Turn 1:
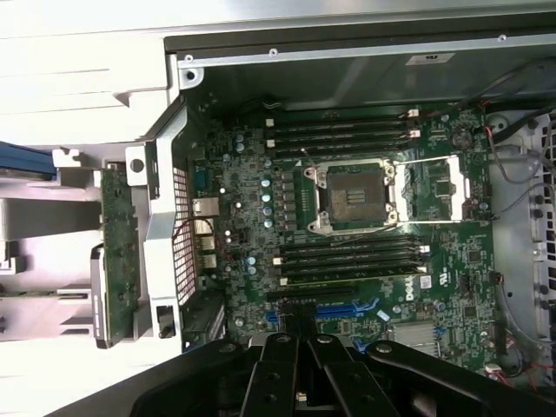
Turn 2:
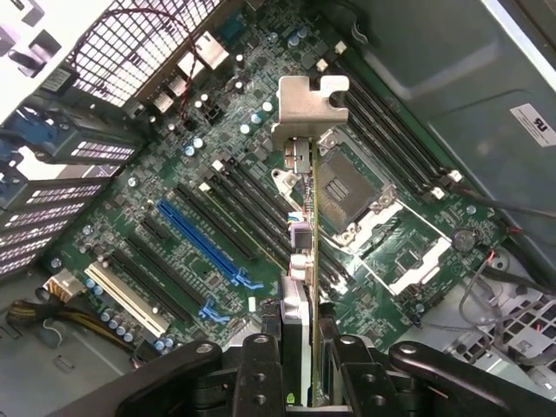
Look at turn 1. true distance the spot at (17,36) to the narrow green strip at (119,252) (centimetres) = 26.9
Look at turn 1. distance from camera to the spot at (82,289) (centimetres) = 33.9
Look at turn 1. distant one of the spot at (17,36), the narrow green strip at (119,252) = spot at (17,36)
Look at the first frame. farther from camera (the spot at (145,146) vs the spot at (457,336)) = spot at (457,336)
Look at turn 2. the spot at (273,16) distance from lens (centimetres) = 28.2
